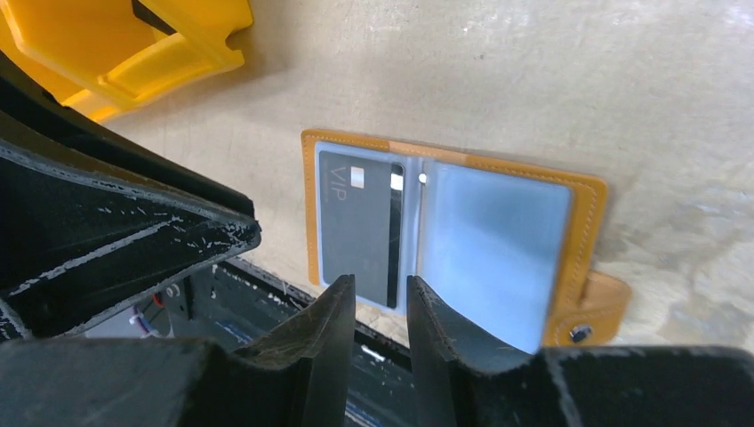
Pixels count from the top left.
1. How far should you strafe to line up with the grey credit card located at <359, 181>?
Best guess: 1.1 cm to the left.
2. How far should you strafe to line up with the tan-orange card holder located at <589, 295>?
Best guess: 9.0 cm to the right.
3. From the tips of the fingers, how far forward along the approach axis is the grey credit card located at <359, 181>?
Close to 7.6 cm.
